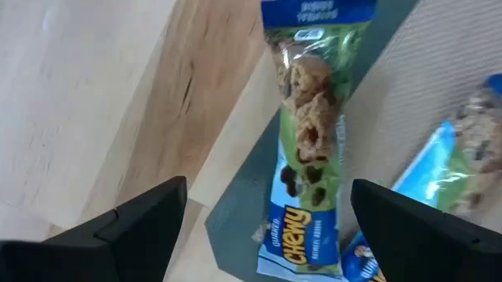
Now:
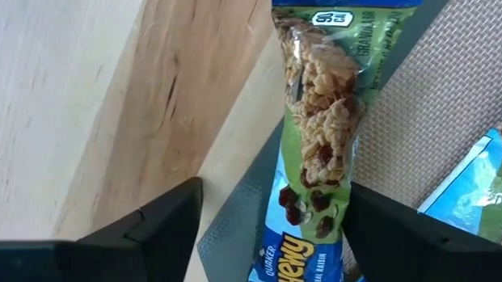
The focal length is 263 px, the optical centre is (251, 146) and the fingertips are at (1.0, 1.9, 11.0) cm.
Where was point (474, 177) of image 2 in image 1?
[433, 159]
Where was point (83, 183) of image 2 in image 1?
[111, 166]
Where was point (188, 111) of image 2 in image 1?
[200, 107]
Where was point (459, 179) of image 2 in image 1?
[422, 162]
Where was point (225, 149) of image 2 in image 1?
[230, 138]
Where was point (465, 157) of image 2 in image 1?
[426, 143]
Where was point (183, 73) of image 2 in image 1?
[197, 76]
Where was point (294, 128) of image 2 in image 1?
[288, 119]
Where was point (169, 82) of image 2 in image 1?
[185, 83]
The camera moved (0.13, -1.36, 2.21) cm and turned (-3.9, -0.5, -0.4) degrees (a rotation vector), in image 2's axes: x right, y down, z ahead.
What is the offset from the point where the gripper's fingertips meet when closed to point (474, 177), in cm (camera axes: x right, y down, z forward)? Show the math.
Match in image 1: (433, 159)
Lens distortion: small
Corrected for the turn = (433, 159) rotated by (3.9, 0.5, 0.4) degrees = (436, 142)
Disparity in x = 436 - 474 = -38 px
Pixels from centre = 436 - 251 = 185 px
Depth = (focal length * move right - pixels from centre * move ahead) / disparity = (263 * 0.13 - 185 * 2.21) / (-38) = (34.19 - 408.85) / (-38) = -374.66 / (-38) = 9.9 cm
Right of the camera = (x - centre x) * depth / focal length = (474 - 251) * 9.9 / 263 = 8.4 cm
Down from the camera = (y - centre y) * depth / focal length = (177 - 146) * 9.9 / 263 = 1.2 cm
Offset = (right, down, depth) - fingertips = (8.4, 1.2, 9.9) - (1.0, 1.9, 11.0) = (7.4, -0.7, -1.1) cm
Between the fingers? no
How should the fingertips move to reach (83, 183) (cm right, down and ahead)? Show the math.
Match in image 1: (111, 166)
Lens distortion: small
Corrected for the turn = (111, 166) rotated by (3.9, 0.5, 0.4) degrees = (114, 147)
Disparity in y = 147 - 183 = -36 px
Pixels from centre = 147 - 146 = 1 px
Depth = (focal length * move down - pixels from centre * move ahead) / disparity = (263 * (-1.36) - 1 * 2.21) / (-36) = (-357.68 - 2.21) / (-36) = -359.89 / (-36) = 10.0 cm
Right of the camera = (x - centre x) * depth / focal length = (83 - 251) * 10.0 / 263 = -6.4 cm
Down from the camera = (y - centre y) * depth / focal length = (183 - 146) * 10.0 / 263 = 1.4 cm
Offset = (right, down, depth) - fingertips = (-6.4, 1.4, 10.0) - (1.0, 1.9, 11.0) = (-7.4, -0.5, -1.0) cm
Between the fingers? no
